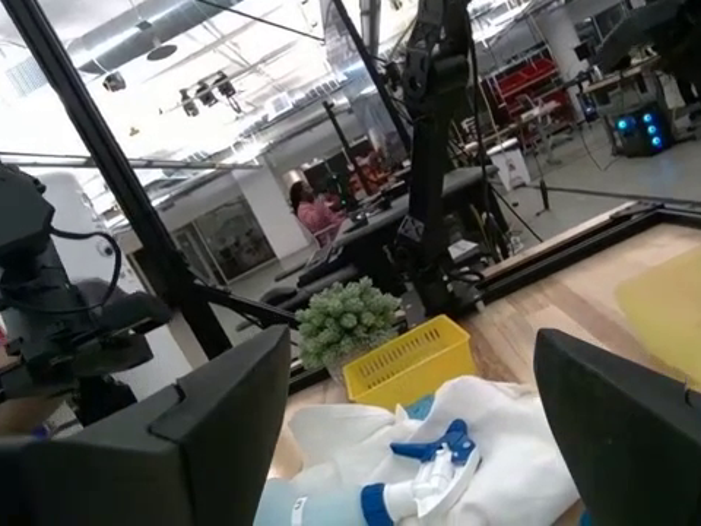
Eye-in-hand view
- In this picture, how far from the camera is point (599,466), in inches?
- Approximately 3.1 inches.
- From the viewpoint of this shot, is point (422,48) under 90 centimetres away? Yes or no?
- Yes.
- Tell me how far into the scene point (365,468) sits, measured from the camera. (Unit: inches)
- Approximately 17.3 inches.
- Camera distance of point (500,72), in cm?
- Approximately 471.1 centimetres.
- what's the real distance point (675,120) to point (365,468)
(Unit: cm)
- Approximately 511.8 centimetres.
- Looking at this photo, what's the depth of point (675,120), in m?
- Approximately 4.282 metres.
